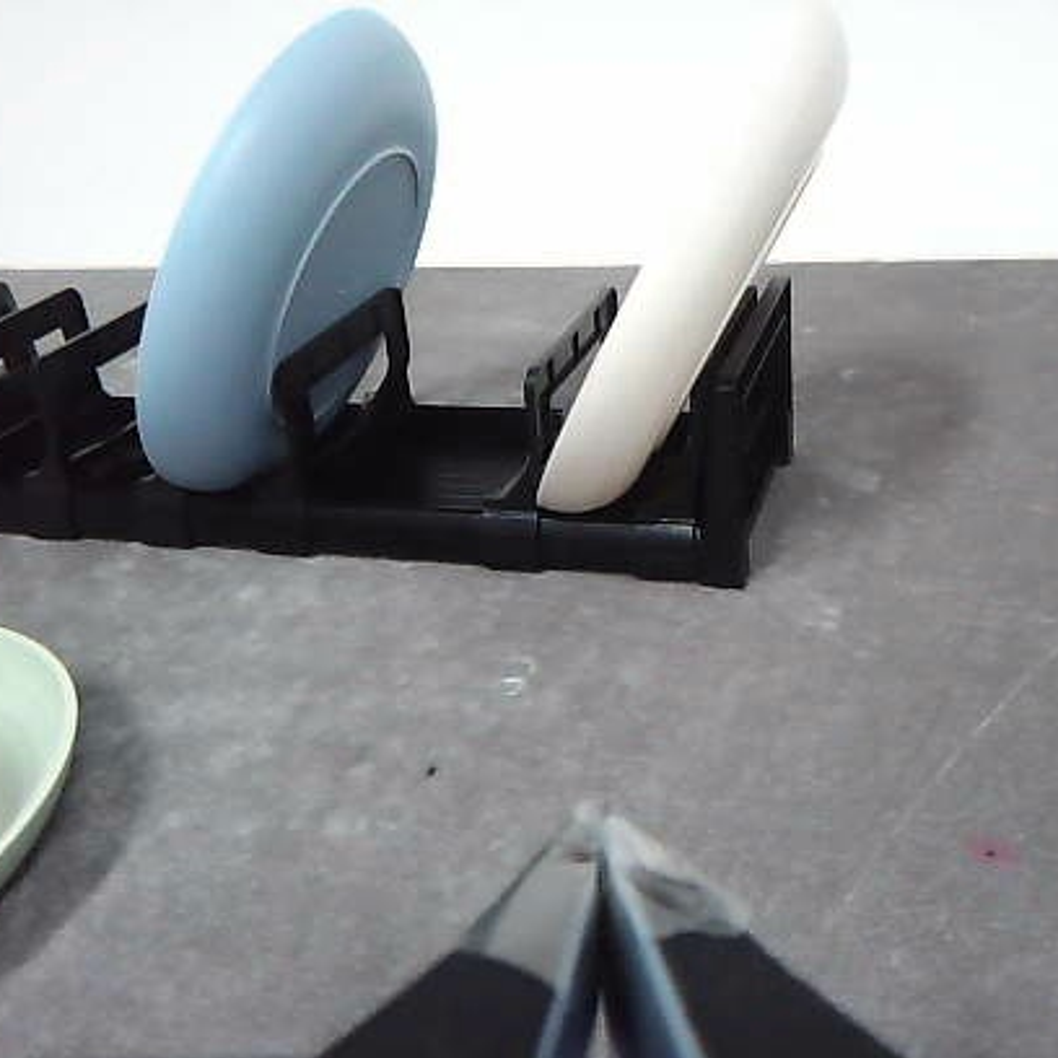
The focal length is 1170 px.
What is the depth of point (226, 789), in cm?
35.2
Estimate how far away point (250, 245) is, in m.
0.384
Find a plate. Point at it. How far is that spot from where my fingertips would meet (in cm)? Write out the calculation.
Where the fingertips would meet: pixel (603, 844), depth ≈ 13.4 cm
Plate: pixel (304, 213), depth ≈ 39.4 cm
Ahead = object depth - fingertip depth = 39.4 - 13.4 = 26.0 cm
Right of the fingertips ≈ -10.0 cm
Down from the fingertips ≈ -16.2 cm
Total distance = √(ahead² + right² + down²) = √(26.0² + (-10.0)² + (-16.2)²) = 32.2 cm
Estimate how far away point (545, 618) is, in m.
0.418
